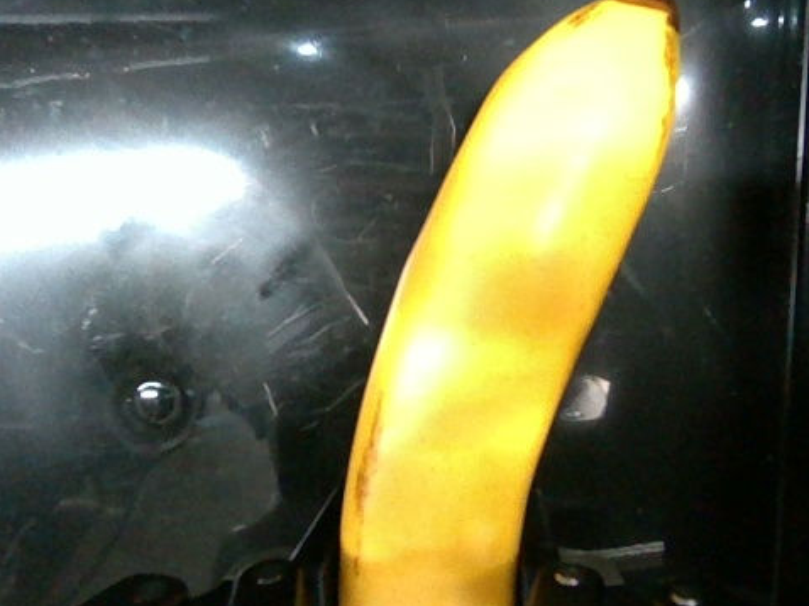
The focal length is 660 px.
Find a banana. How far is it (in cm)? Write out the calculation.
Pixel: (542, 198)
Edge pixels: (392, 308), (573, 364)
Span in the image = √((573 − 392)² + (364 − 308)²) = 189 px
Real span ≈ 3.6 cm
Depth = focal length × real span ÷ span in the image = 660 × 3.6 ÷ 189 = 12.6 cm
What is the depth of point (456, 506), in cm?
12.2
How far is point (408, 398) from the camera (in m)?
0.12
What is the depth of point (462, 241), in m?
0.12
